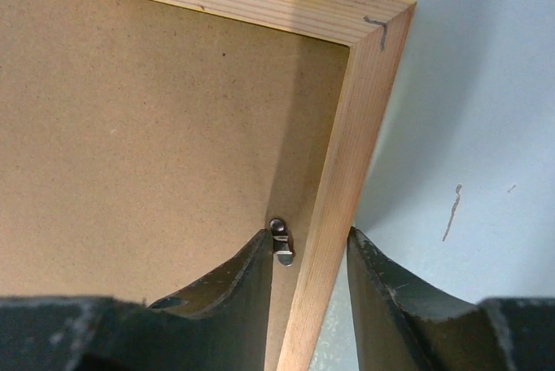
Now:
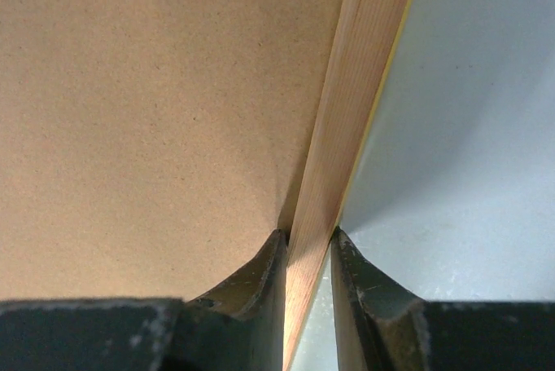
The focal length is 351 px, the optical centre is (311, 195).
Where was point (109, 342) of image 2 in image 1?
on the gripper
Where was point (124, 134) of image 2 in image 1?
hidden
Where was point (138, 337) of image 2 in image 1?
on the gripper
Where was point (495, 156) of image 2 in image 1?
hidden
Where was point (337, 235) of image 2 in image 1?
on the gripper
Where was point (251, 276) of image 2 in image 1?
on the gripper
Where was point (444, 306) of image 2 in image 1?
on the gripper
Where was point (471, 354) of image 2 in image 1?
on the gripper
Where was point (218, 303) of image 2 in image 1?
on the gripper
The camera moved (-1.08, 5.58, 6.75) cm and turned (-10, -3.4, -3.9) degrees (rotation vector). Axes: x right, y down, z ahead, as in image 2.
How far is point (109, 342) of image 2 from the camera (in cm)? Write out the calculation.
Same point in image 1: it moves with the camera, so can't triangulate
Depth by eye ≈ 3.2 cm
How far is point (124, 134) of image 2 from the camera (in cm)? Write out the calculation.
Same point in image 1: hidden, so can't triangulate
Depth by eye ≈ 15.0 cm
